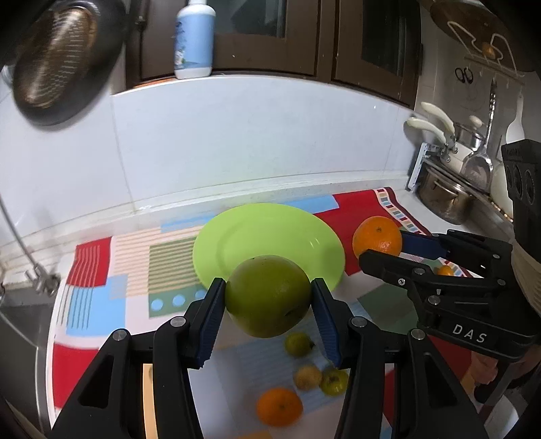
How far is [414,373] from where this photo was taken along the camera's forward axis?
42mm

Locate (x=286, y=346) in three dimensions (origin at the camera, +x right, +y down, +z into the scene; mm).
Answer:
(19, 120, 187)

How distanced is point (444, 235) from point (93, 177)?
0.457 meters

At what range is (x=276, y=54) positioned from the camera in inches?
11.35

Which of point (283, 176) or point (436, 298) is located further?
point (283, 176)

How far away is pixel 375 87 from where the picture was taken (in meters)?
0.386

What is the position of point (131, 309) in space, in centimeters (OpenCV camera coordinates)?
(-18.0, 10.5, 21.4)

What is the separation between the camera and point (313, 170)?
0.406 m

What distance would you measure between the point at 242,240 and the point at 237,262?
0.150 feet

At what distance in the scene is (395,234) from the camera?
0.135 metres

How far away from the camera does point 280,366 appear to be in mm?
183

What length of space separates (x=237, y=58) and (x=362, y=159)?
34.8cm

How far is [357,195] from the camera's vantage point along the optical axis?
0.440 metres

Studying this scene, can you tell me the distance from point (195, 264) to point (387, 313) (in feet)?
0.879

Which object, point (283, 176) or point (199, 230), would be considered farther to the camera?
point (283, 176)

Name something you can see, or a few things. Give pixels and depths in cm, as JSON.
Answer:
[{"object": "large green fruit", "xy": [266, 293], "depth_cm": 9.6}, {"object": "lime-green plate", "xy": [236, 222], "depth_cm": 34.3}, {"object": "patterned mat", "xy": [128, 269], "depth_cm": 26.3}]

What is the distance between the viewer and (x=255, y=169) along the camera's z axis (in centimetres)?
35.9

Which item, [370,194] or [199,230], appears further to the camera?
[370,194]
